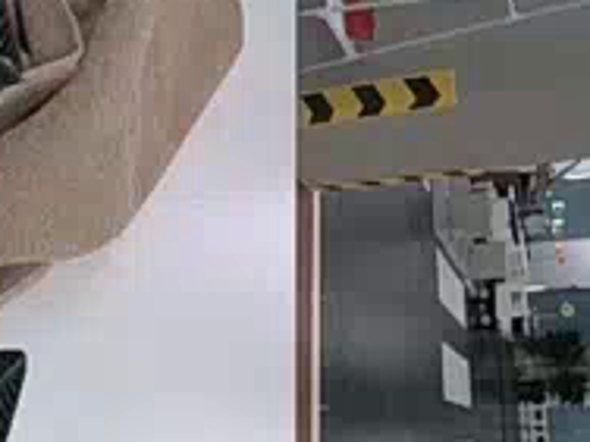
Q1. Let me know the depth of point (557,402). I need it in m. Answer in JSON.
A1. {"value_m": 9.66}

Q2. For this image, is the camera closer to point (136,67) or not, when compared with point (274,64)? Answer in JSON.
A2. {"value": true}

Q3. closer one? point (396,274) / point (337,427)
Answer in JSON.
A3. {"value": "point (337,427)"}

Q4. From this vantage point, how far off is point (318,167)? I need it in m. Answer in JSON.
A4. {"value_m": 2.96}

Q5. Camera distance of point (588,195)? I need it in m. Answer in JSON.
A5. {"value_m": 10.06}

Q6. So how far is point (318,167) from point (136,67)? I need it in m. Answer in JSON.
A6. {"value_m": 2.61}

